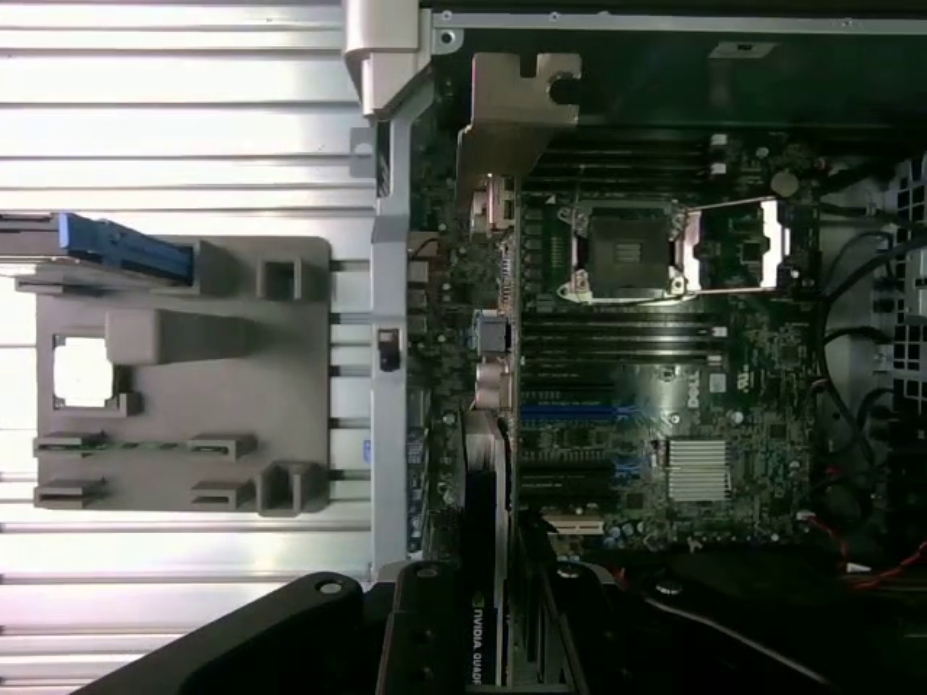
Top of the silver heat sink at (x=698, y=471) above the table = 19 millimeters
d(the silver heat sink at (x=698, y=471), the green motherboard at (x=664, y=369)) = 78 millimeters
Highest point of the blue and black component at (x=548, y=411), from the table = 17 millimeters
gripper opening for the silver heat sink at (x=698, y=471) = 45 millimeters
